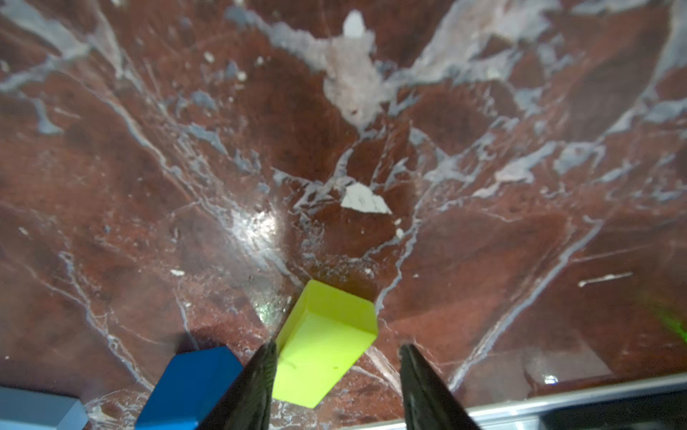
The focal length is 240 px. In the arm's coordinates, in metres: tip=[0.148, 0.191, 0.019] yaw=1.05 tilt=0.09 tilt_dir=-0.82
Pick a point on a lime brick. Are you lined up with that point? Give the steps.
Lime brick: at (326, 343)
Spot straight below the gripper: (339, 352)
Gap right in the picture ≈ -0.005 m
Gap up in the picture ≈ 0.006 m
Picture right, in the arm's axes = (cos(yaw), sin(yaw)) = (cos(1.05), sin(1.05)) = (0.498, 0.867)
Picture up, in the arm's axes = (-sin(yaw), cos(yaw)) = (-0.867, 0.498)
Move = gap right × picture right + gap up × picture up = -0.005 × (0.498, 0.867) + 0.006 × (-0.867, 0.498) = (-0.008, -0.001) m
New position = tip + move = (0.148, 0.191) + (-0.008, -0.001) = (0.140, 0.190) m
Distance to move = √((-0.008)² + (-0.001)²) = 0.008 m
Lined up (within 0.02 m)? 0.008 < 0.02, so yes
